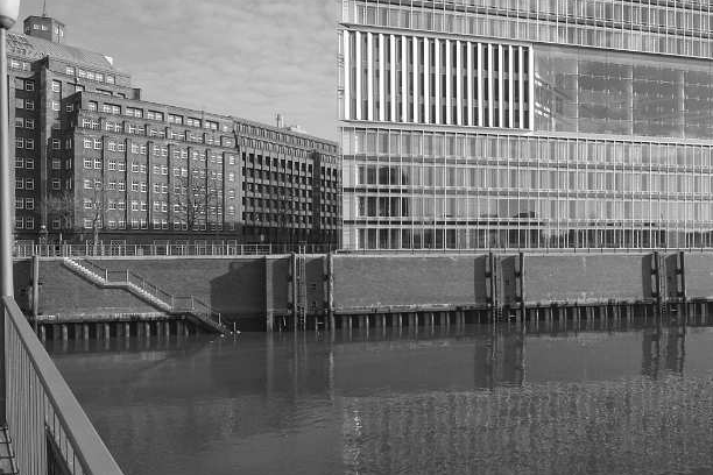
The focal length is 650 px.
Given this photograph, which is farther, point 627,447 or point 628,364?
point 628,364

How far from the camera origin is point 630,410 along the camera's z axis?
2427cm

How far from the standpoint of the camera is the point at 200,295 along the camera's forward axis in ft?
150

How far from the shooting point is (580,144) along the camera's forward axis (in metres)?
68.3

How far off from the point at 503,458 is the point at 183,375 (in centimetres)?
1737

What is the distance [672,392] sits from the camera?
27535 mm

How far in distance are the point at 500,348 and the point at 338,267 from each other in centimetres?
1465

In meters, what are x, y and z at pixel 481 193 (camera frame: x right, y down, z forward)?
(12.64, -4.40, 65.75)

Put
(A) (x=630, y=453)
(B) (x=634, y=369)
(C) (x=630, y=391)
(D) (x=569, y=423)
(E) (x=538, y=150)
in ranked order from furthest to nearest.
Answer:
1. (E) (x=538, y=150)
2. (B) (x=634, y=369)
3. (C) (x=630, y=391)
4. (D) (x=569, y=423)
5. (A) (x=630, y=453)

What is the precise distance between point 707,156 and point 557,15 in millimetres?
23036

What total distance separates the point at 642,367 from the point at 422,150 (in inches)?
1394

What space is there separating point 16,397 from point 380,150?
58.4m

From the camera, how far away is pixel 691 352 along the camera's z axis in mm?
38365

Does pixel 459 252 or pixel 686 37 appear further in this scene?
pixel 686 37

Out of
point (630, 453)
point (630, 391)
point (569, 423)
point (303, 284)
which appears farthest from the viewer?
point (303, 284)

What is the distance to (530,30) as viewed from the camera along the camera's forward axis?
222 feet

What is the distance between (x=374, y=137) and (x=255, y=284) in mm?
22901

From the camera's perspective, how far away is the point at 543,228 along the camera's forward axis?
66838 millimetres

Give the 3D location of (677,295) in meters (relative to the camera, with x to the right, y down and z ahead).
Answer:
(27.69, 4.97, 56.03)

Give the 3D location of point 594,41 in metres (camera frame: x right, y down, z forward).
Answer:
(25.25, -20.78, 69.20)

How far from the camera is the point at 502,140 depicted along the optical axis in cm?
6661

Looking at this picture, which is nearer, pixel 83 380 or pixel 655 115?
pixel 83 380

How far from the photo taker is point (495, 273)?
172ft
